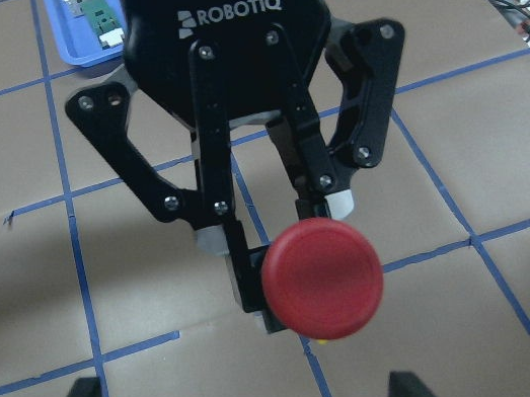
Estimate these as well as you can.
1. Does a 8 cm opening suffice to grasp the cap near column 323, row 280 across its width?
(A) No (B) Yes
(B) Yes
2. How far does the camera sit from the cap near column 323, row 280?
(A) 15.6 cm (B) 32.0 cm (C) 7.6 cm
(A) 15.6 cm
